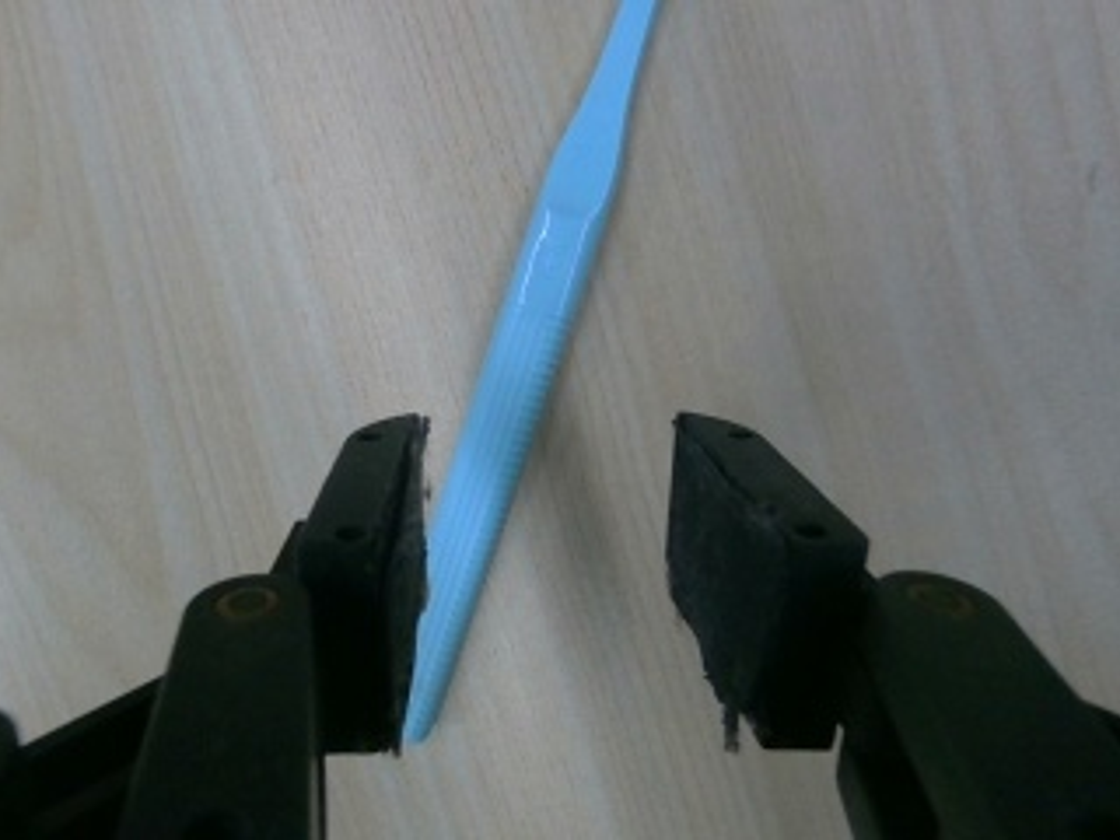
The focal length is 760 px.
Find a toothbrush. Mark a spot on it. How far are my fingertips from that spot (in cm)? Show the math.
Where the fingertips would meet: at (558, 463), depth ≈ 11.2 cm
Toothbrush: at (565, 232), depth ≈ 12.9 cm
Forward = object depth − fingertip depth = 12.9 − 11.2 = 1.7 cm
Right of the fingertips ≈ 0.3 cm
Down from the fingertips ≈ -3.8 cm
Distance = √(forward² + right² + down²) = √(1.7² + 0.3² + (-3.8)²) = 4.2 cm
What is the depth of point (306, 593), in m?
0.070
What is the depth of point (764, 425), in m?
0.131
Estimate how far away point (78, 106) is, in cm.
14.6
